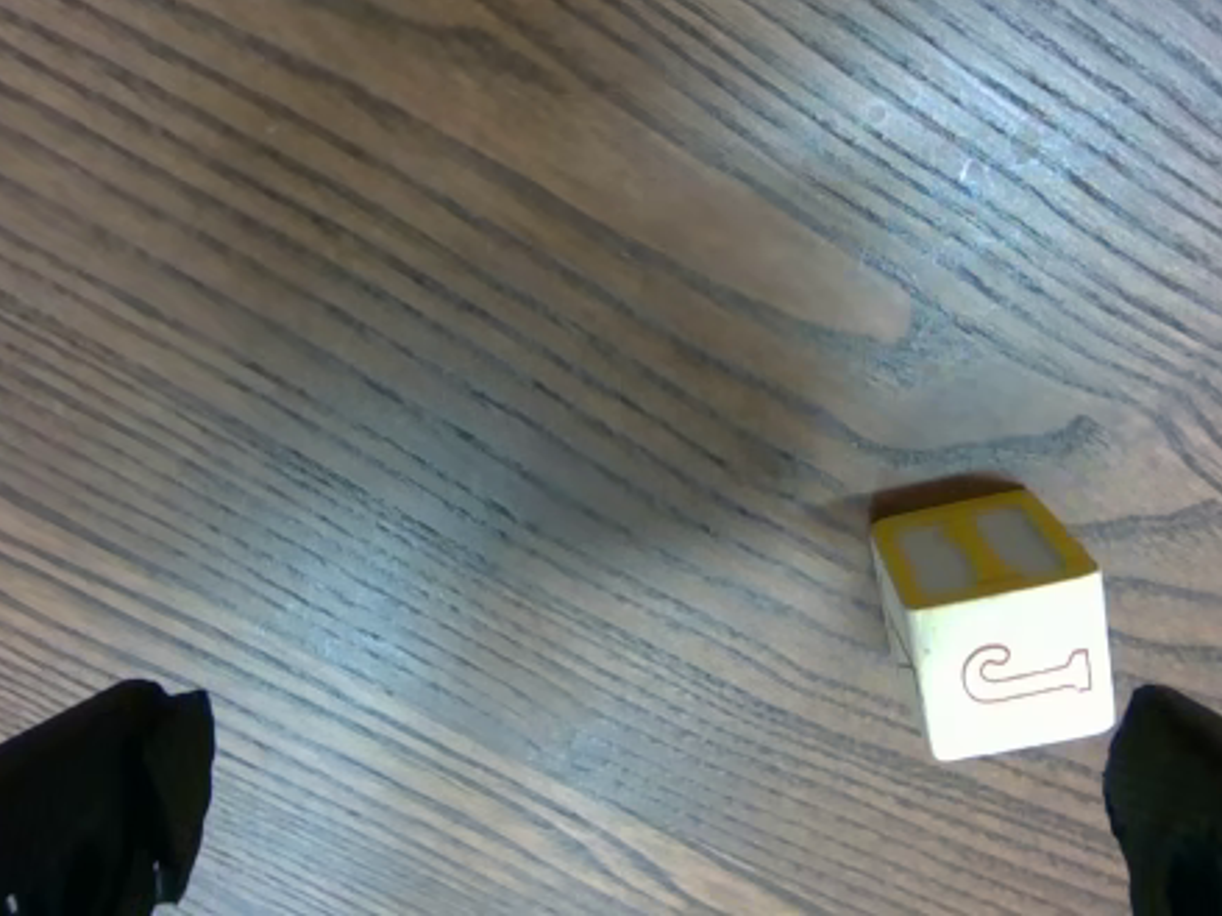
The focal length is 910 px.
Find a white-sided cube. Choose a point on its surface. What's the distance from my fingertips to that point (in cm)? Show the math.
Where the fingertips would meet: at (615, 736), depth ~ 9.5 cm
White-sided cube: at (989, 577), depth ~ 14.2 cm
Ahead = object depth - fingertip depth = 14.2 - 9.5 = 4.7 cm
Right of the fingertips ~ 5.9 cm
Down from the fingertips ~ -0.8 cm
Total distance = sqrt(ahead**2 + right**2 + down**2) = sqrt(4.7**2 + 5.9**2 + (-0.8)**2) = 7.6 cm
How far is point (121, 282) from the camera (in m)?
0.157
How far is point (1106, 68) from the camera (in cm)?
13.8
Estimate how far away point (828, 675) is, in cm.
17.9
